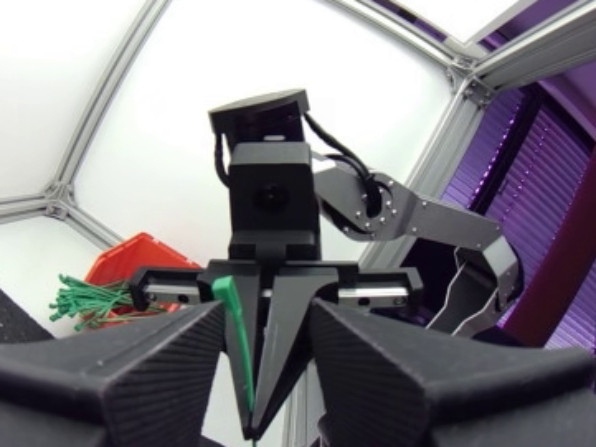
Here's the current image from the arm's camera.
point x=14, y=225 distance from point x=334, y=35 (centimeters):
80.4
point x=230, y=137 distance from point x=85, y=2 (centimeters):
59.5
point x=352, y=264 distance from point x=446, y=137 (centimeters):
65.8
deeper of point x=85, y=2 and point x=446, y=137:
point x=446, y=137
far object point x=334, y=35 vs point x=352, y=264:
point x=334, y=35
